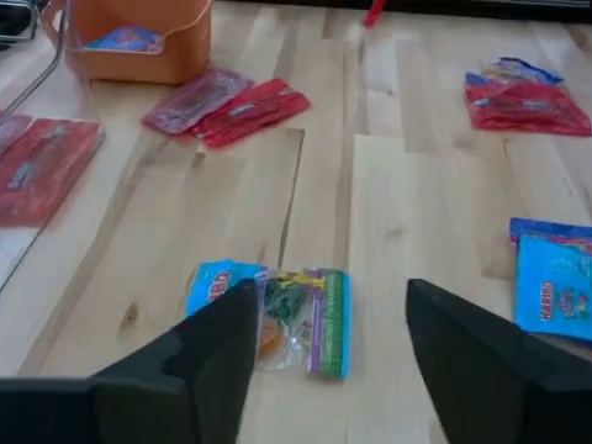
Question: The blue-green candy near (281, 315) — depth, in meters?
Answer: 0.233 m

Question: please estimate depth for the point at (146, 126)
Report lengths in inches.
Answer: 14.1 in

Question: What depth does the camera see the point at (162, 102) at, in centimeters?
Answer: 38.2 cm

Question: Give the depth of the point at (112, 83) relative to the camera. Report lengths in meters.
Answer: 0.406 m

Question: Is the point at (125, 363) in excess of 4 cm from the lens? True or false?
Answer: True

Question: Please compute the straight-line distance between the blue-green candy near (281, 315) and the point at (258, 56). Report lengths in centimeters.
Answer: 32.3 cm

